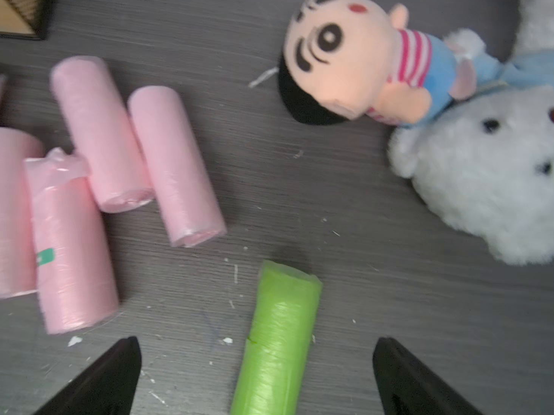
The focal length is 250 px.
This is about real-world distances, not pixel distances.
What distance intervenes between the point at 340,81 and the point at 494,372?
294mm

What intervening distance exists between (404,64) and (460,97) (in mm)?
61

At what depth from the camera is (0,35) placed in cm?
26.0

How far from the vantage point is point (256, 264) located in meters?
0.250

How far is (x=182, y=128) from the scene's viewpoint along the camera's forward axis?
227 mm

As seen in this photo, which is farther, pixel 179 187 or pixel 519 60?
pixel 519 60

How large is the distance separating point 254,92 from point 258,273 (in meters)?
0.188

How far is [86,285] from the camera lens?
190mm

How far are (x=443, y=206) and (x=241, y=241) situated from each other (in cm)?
19.6

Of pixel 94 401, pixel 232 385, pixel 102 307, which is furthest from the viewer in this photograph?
pixel 232 385

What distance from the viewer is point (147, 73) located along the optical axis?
0.279 meters

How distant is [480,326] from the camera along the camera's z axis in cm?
26.6

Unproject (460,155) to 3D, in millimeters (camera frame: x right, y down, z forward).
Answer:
(156, -42, 227)

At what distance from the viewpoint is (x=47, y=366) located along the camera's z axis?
0.687 ft

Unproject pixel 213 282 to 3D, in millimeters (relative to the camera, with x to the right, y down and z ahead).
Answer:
(-63, 68, 241)

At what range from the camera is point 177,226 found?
0.207m

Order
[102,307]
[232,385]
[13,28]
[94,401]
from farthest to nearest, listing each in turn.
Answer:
[13,28] > [232,385] > [102,307] > [94,401]

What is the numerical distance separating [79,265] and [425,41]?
13.20 inches

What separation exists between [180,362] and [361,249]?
20.0 cm

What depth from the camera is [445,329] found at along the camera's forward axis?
0.261 metres

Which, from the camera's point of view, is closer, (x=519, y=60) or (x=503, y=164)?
(x=503, y=164)

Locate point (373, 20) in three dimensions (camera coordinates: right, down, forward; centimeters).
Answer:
(7.4, -13.6, 20.2)

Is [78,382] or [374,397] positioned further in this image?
[374,397]
